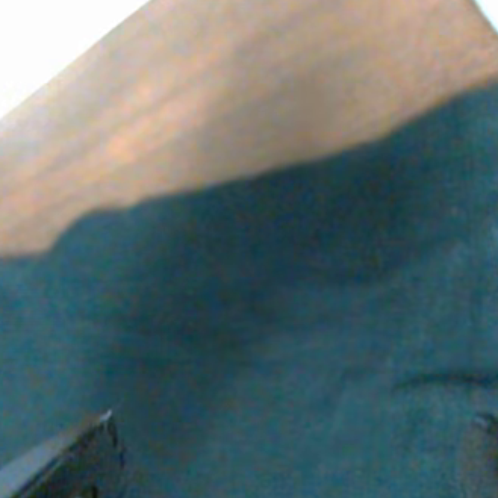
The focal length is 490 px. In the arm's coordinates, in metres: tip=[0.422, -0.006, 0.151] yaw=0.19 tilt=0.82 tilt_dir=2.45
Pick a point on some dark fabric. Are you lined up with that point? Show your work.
Dark fabric: at (295, 312)
Going straight down, the gripper lands at: (487, 385)
Offset right in the picture ~ -0.106 m
Offset up in the picture ~ 0.036 m
Picture right, in the arm's axes = (cos(yaw), sin(yaw)) = (cos(0.19), sin(0.19)) = (0.982, 0.189)
Picture up, in the arm's axes = (-sin(yaw), cos(yaw)) = (-0.189, 0.982)
Move = offset right * picture right + offset up * picture up = -0.106 * (0.982, 0.189) + 0.036 * (-0.189, 0.982) = (-0.111, 0.015) m
New position = tip + move = (0.422, -0.006) + (-0.111, 0.015) = (0.311, 0.009) m
Distance to move = sqrt((-0.111)**2 + 0.015**2) = 0.112 m
Lined up (within 0.02 m)? 0.112 >= 0.02, so no
